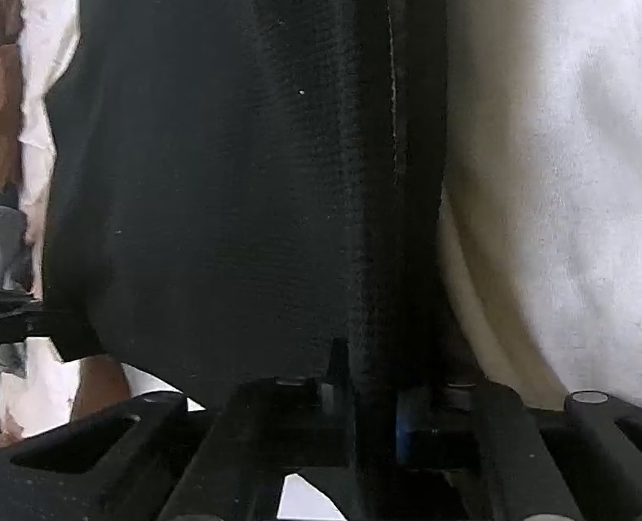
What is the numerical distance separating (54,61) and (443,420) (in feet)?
1.751

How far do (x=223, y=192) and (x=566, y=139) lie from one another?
119 millimetres

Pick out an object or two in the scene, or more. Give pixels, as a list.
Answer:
- black garment (236, 26)

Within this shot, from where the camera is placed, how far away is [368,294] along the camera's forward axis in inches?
4.32

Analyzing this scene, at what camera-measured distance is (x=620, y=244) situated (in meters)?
0.100

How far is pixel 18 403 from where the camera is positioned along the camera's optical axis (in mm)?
768

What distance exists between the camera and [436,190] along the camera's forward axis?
127mm

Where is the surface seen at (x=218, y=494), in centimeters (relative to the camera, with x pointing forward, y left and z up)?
(6.8, 1.2, -2.8)

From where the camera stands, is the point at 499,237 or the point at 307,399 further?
the point at 499,237

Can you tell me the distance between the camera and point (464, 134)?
0.126 m

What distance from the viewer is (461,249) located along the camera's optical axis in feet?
0.420

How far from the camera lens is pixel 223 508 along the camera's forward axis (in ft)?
0.212

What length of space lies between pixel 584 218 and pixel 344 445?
2.36 inches

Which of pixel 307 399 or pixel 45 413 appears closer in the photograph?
pixel 307 399

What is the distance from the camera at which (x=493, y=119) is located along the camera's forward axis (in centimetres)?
12.1

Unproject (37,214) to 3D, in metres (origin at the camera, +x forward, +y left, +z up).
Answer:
(0.605, 0.308, 0.045)

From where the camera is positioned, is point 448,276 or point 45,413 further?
point 45,413
